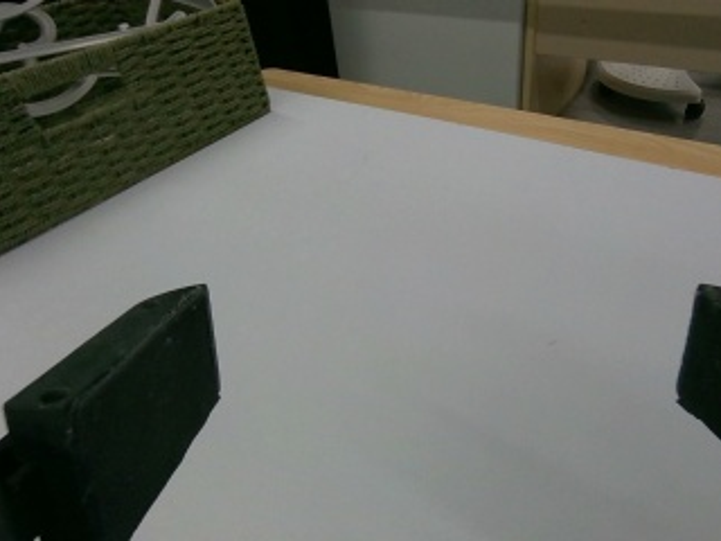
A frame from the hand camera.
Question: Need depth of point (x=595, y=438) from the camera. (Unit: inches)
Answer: 8.7 inches from the camera.

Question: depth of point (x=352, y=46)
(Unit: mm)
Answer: 1713 millimetres or so.

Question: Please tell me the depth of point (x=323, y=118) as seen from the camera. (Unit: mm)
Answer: Estimated at 542 millimetres.

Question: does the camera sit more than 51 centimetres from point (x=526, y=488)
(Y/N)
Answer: N

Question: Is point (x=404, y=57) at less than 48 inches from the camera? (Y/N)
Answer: N

